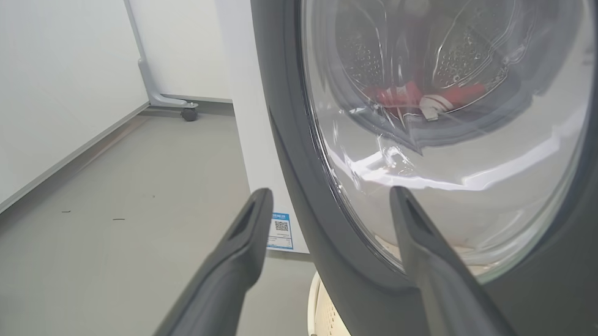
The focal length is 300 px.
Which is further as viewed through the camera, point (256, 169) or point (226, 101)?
point (226, 101)

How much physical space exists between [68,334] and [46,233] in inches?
11.78

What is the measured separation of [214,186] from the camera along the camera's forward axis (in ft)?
2.666

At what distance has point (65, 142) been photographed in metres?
0.891

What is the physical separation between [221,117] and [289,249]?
695mm

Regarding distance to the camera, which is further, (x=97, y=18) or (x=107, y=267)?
(x=97, y=18)

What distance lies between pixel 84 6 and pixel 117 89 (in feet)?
0.876

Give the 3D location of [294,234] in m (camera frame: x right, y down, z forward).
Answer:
(-0.006, 0.120, 0.554)

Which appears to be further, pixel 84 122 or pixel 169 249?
pixel 84 122

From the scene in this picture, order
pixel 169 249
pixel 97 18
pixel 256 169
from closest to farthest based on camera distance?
pixel 256 169, pixel 169 249, pixel 97 18

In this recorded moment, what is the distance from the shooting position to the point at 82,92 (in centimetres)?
91.1

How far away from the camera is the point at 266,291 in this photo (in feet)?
1.847

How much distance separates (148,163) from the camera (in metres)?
0.916

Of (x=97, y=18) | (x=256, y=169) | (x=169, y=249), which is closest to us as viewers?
(x=256, y=169)

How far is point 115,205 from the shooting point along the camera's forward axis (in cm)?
77.7

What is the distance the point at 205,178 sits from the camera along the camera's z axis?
2.776 ft

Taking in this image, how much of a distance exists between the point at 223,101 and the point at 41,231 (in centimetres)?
63.6

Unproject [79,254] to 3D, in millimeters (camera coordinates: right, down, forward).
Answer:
(-454, 179, 663)

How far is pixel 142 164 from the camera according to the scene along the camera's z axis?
0.913 meters

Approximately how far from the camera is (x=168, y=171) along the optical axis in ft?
2.888

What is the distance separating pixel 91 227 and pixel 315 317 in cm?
60.7

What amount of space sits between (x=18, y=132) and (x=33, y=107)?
0.072 metres

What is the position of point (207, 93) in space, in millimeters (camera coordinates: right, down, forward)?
(-337, -275, 1113)
